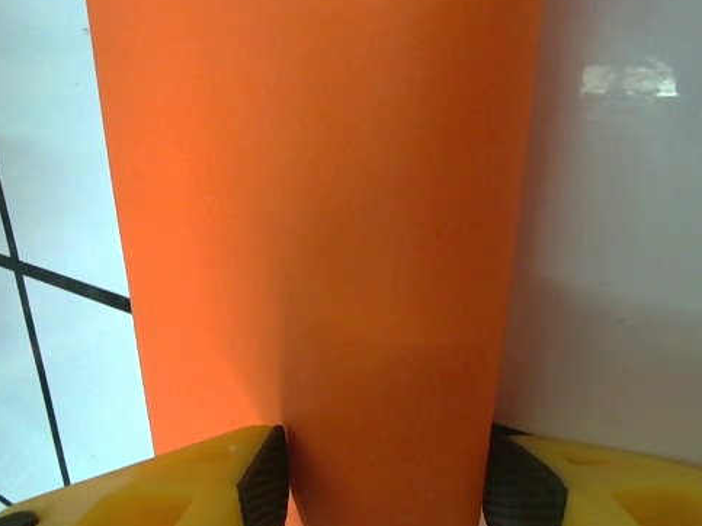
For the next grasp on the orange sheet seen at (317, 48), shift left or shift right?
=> left
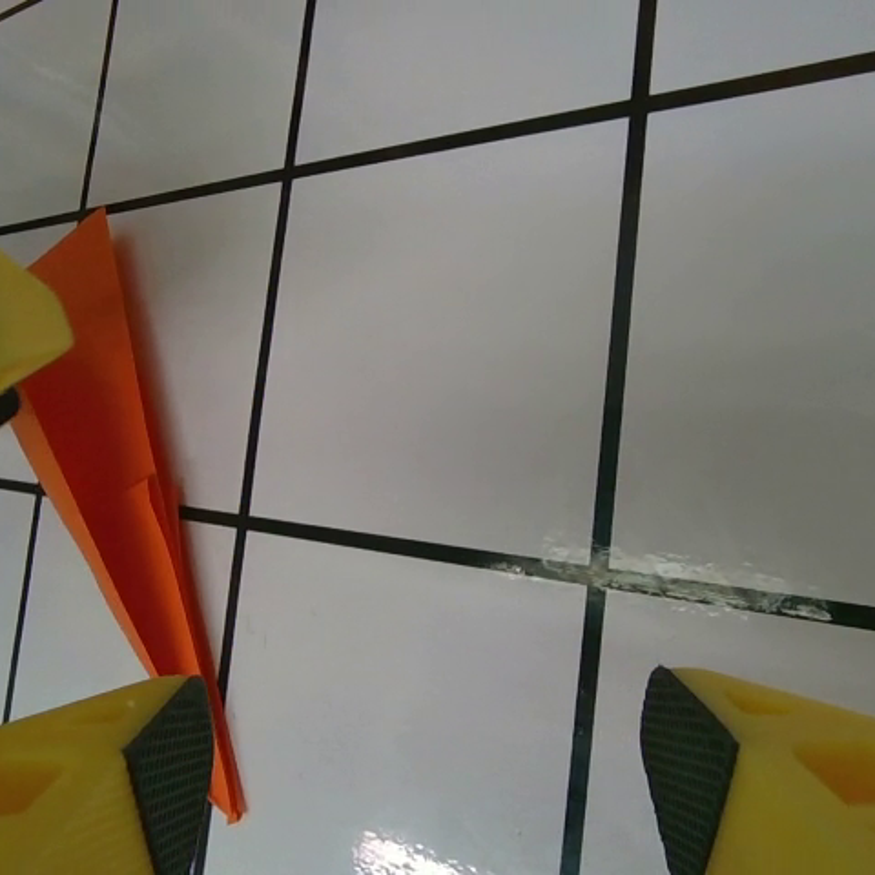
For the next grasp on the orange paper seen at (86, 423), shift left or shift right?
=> left
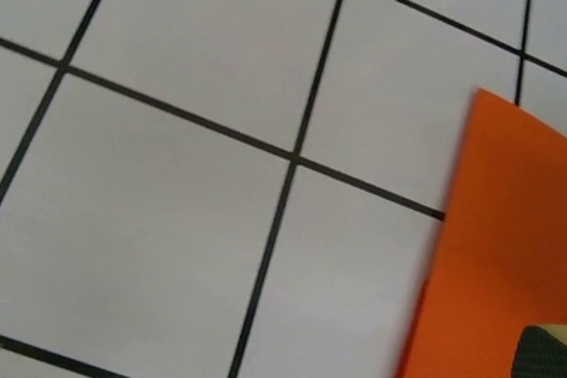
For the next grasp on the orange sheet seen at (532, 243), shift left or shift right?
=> right
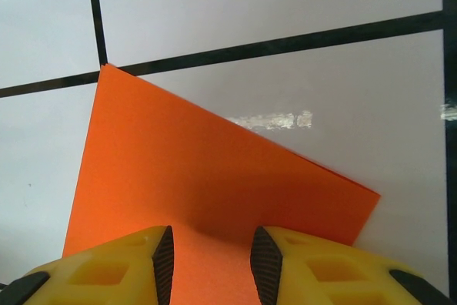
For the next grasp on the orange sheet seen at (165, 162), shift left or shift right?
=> left
